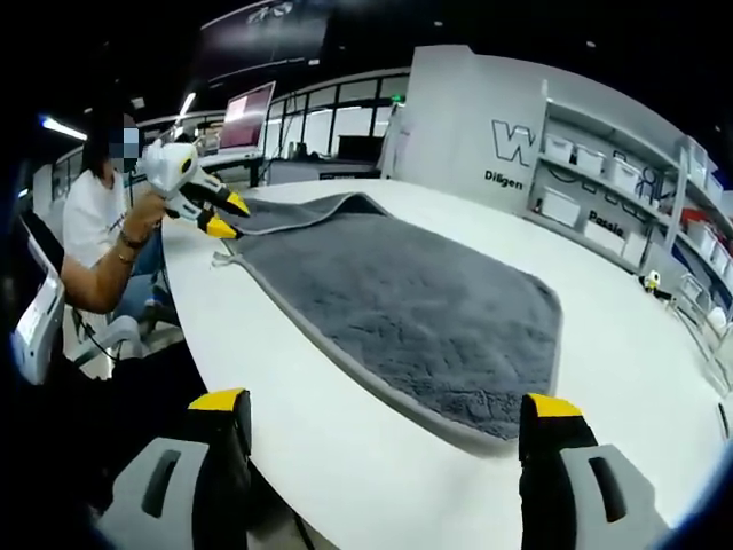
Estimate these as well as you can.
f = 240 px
If you stretched a string from the surface at [201, 261] straight to the surface at [209, 124], how long would it be?
roughly 678.9cm
What's the distance to the surface at [395, 296] from the camera position?
roughly 24.5cm
Need depth of the surface at [489, 427] from the camera.
roughly 12.5cm
